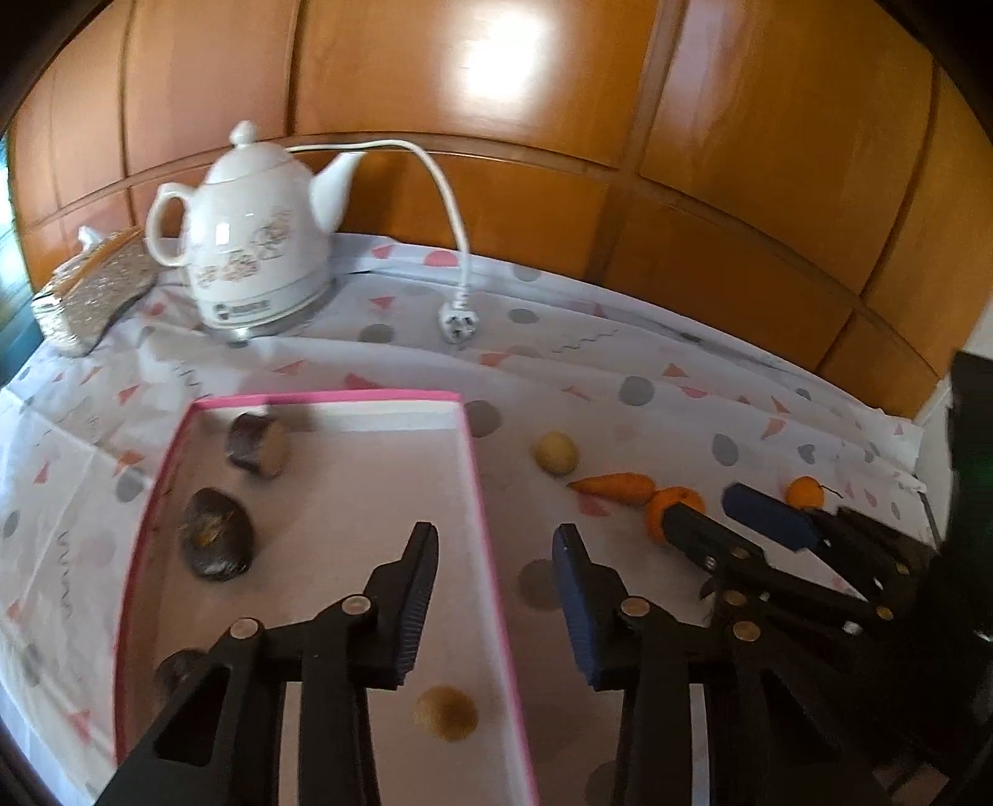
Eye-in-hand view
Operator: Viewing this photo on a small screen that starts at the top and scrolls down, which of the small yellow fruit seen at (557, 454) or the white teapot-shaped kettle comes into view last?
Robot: The small yellow fruit.
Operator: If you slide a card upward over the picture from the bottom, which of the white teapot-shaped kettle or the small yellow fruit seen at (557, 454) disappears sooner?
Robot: The small yellow fruit.
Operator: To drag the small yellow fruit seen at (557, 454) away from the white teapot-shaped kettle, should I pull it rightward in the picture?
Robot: Yes.
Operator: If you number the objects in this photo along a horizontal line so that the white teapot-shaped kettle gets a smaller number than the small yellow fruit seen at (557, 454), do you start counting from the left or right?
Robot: Left.
